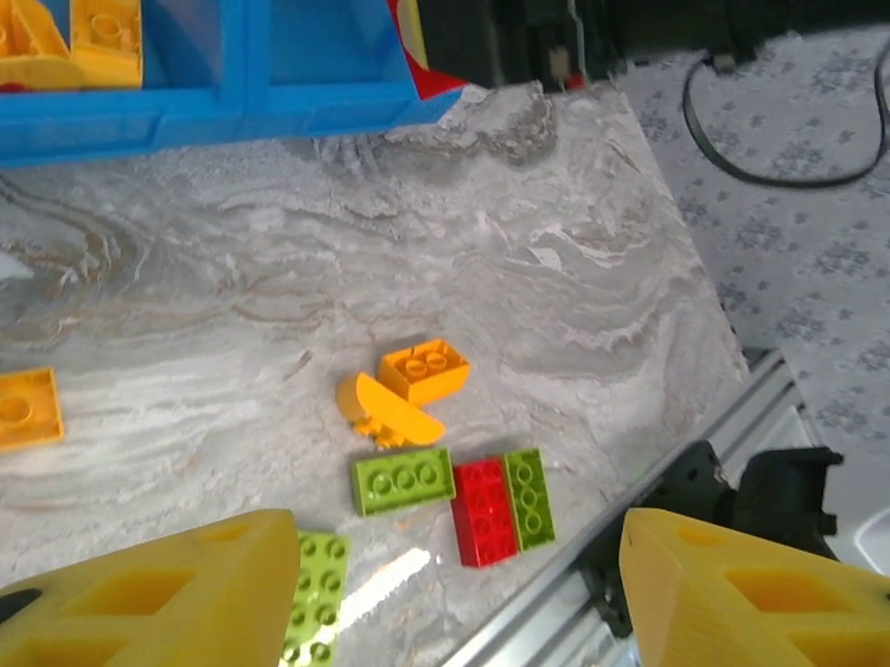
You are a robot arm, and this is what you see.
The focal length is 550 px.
Operator: Horizontal and vertical move so the jaws point at the blue tray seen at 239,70?
Robot: That's 108 millimeters left and 74 millimeters up.
Operator: What is the projected distance from the fingertips to the blue tray along the approach direction?
Robot: Around 224 millimeters forward.
Operator: would 93 millimeters of forward travel leave the gripper short of the green brick seen at 415,478
Yes or no?
Robot: yes
Operator: How far ahead along the tool axis is the lime green lego seen at 313,626 from the TCP?
Robot: 112 millimeters.
